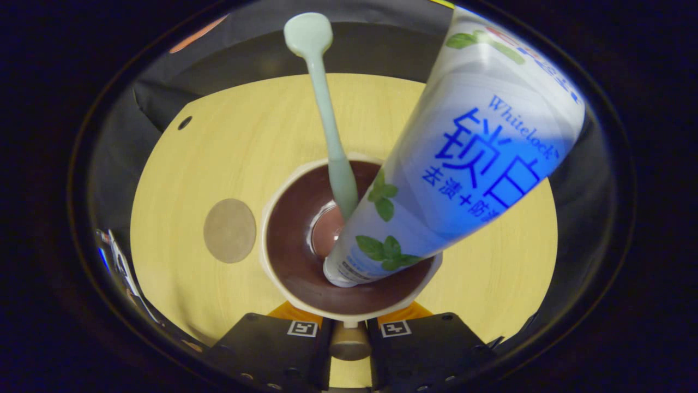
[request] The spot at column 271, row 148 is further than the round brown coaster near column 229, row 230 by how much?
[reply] about 3.9 cm
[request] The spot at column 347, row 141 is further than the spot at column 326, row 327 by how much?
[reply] about 18.5 cm
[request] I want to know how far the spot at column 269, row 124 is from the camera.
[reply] about 26.3 cm
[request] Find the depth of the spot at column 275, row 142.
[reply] about 25.1 cm
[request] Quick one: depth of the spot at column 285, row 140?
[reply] about 25.3 cm
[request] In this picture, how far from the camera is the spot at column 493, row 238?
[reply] about 22.2 cm
